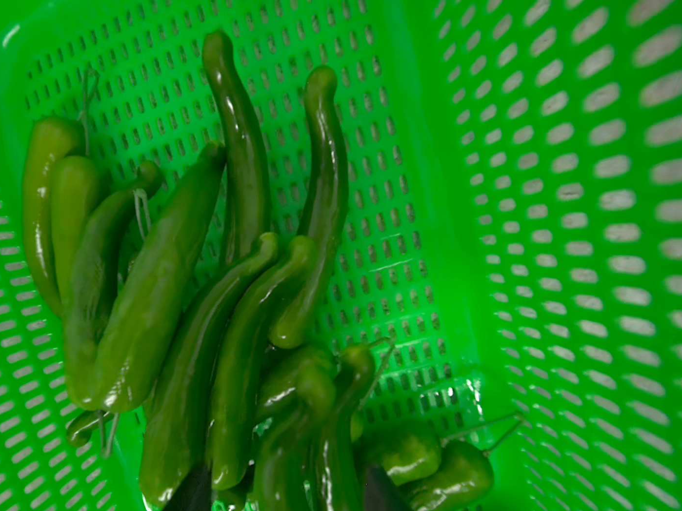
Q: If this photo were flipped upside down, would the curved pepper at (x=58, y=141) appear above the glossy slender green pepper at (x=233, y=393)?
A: no
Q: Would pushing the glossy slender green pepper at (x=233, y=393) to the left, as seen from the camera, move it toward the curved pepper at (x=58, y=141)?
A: yes
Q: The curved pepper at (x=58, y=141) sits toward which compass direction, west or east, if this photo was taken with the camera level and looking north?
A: west
